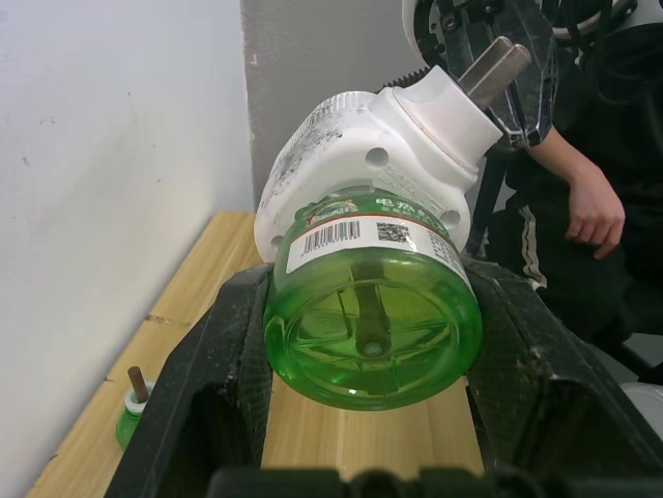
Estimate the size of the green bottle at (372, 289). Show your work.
Real span: about 4.7 cm
Opposite edges: (372, 192), (372, 409)
Apparent span = 409 - 192 = 217 px
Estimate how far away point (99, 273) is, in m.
0.318
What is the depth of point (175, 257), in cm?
44.8
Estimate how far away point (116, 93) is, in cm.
32.1
